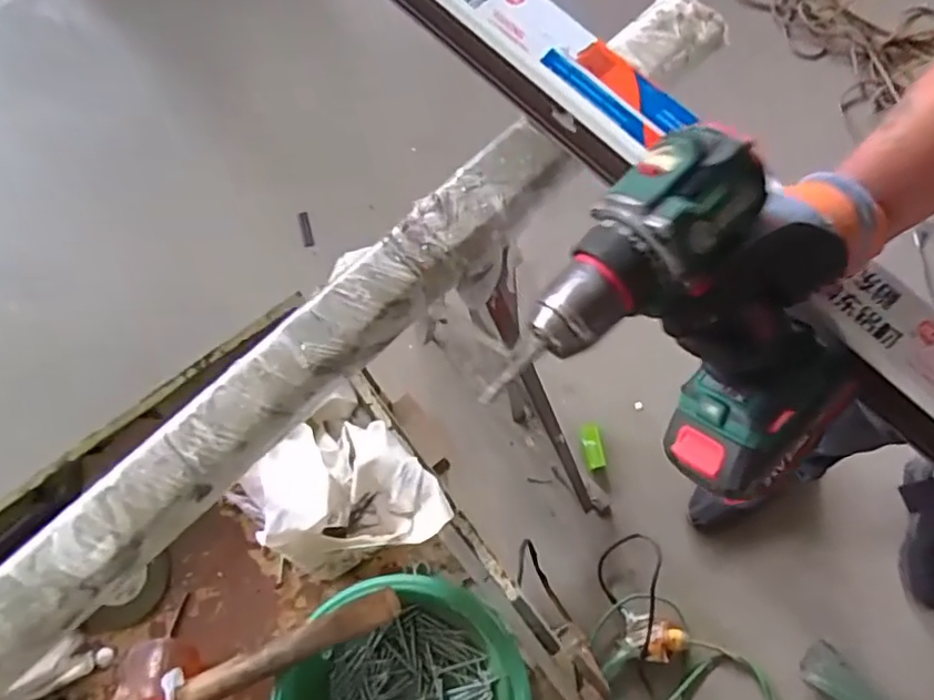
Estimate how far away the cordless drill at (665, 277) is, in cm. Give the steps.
Edges: (688, 127), (738, 508)
Real span ≈ 22.0 cm
Apparent span = sqrt((738 - 688)^2 + (508 - 127)^2) = 384 px
Focal length ≈ 650 px
Distance = focal length * real span / apparent span = 650 * 22.0 / 384 = 37.2 cm
